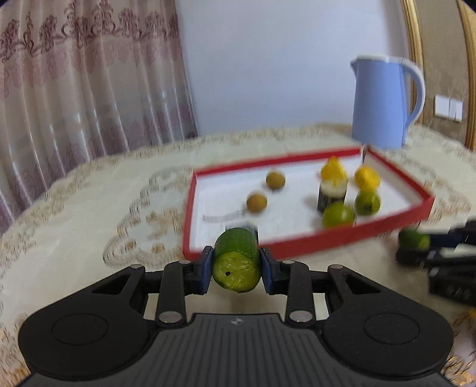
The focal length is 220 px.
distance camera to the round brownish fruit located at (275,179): 31.2 centimetres
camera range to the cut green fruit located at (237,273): 12.4 centimetres
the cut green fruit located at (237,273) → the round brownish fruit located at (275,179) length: 20.8 centimetres
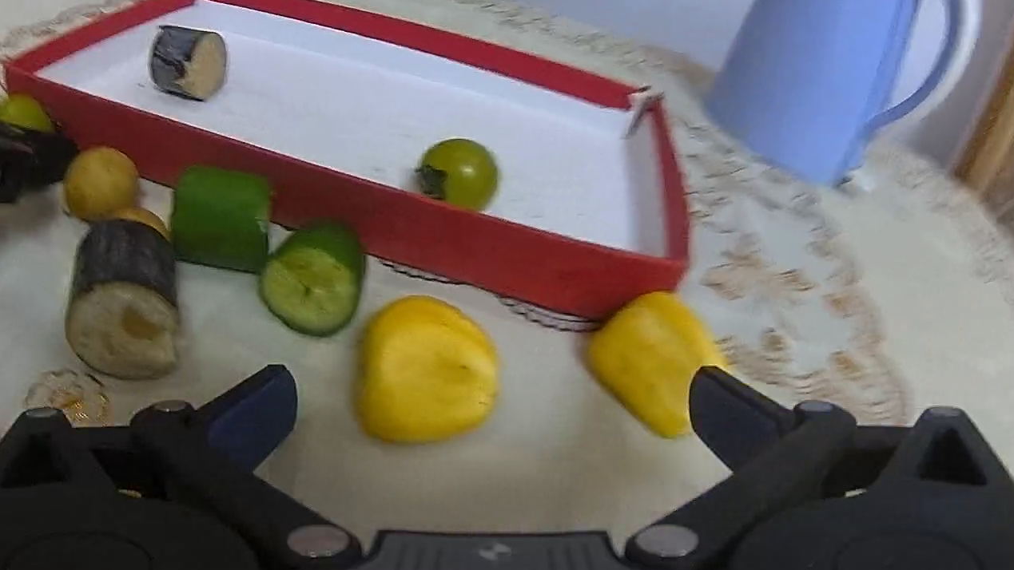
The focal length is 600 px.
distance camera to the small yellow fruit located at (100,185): 17.7 centimetres
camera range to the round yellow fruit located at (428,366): 15.6 centimetres
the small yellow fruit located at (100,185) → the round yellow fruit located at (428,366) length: 13.4 centimetres
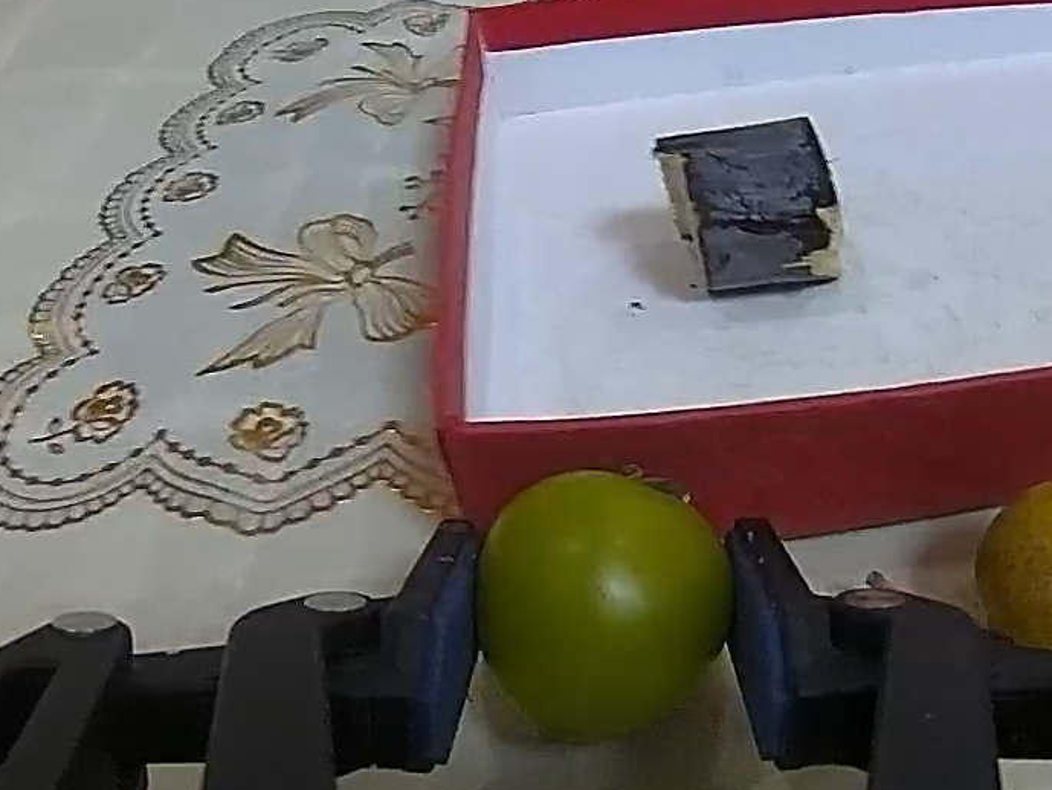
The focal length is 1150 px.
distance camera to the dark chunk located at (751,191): 22.7 centimetres
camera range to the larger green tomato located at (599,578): 12.7 centimetres
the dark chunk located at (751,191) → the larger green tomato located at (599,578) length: 11.6 centimetres
